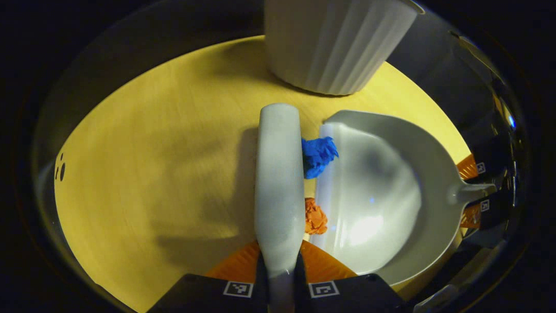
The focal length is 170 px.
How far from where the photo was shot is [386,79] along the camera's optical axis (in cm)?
29.4

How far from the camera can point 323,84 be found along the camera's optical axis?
0.723ft

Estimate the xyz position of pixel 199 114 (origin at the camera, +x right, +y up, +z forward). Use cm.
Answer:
(-11.8, 7.4, 22.2)

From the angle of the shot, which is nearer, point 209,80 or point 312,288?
point 312,288

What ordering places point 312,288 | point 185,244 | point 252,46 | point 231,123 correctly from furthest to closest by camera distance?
point 252,46 > point 231,123 > point 185,244 > point 312,288

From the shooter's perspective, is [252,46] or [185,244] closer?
[185,244]

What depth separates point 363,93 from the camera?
25.9 centimetres

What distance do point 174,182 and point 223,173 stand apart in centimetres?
6.8

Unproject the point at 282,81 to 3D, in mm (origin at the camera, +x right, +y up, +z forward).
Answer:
(8, 146, 256)

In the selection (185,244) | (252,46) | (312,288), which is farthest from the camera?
(252,46)

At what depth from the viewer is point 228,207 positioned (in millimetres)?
168

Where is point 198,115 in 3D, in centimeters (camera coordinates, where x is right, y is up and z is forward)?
(-11.8, 7.2, 22.1)

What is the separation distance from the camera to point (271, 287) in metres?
0.078

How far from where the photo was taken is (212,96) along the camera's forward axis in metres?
0.238

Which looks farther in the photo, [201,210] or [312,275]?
[201,210]

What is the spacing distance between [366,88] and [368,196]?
0.776 ft

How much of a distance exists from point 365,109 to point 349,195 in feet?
0.561

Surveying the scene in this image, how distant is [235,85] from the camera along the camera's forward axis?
25.0 cm

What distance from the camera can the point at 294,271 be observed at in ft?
0.281

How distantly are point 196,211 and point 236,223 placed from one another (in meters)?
0.050

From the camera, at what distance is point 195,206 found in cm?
16.6

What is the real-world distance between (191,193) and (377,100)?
34.9 cm

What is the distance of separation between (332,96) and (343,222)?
217 millimetres
